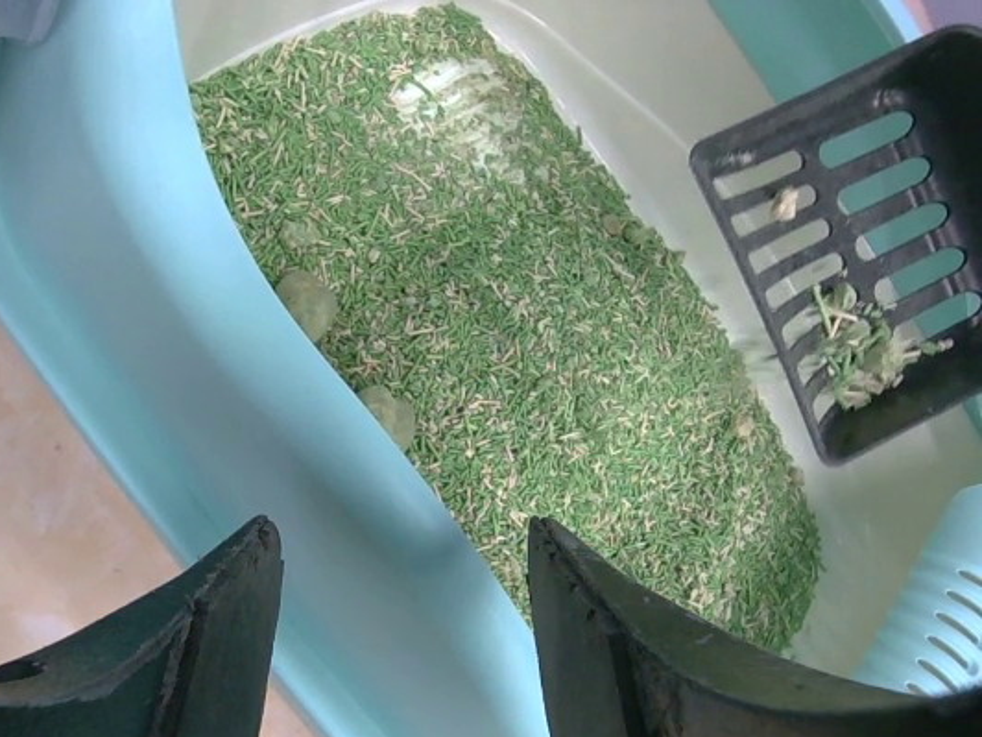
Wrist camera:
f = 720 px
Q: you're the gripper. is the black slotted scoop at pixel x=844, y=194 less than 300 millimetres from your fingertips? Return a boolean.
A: True
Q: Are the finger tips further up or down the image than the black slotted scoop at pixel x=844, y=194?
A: Down
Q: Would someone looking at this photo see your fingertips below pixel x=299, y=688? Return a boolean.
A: False
